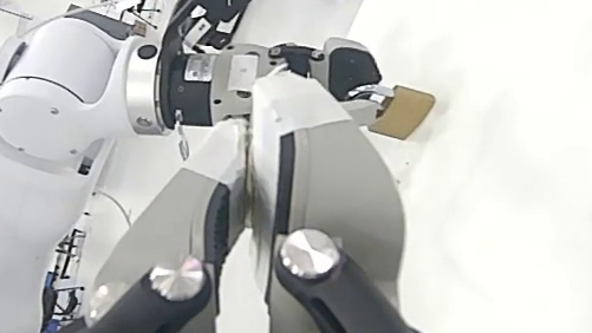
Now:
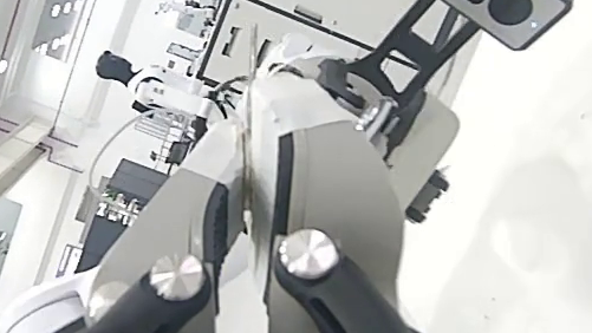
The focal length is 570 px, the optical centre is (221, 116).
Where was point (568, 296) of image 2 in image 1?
[479, 169]
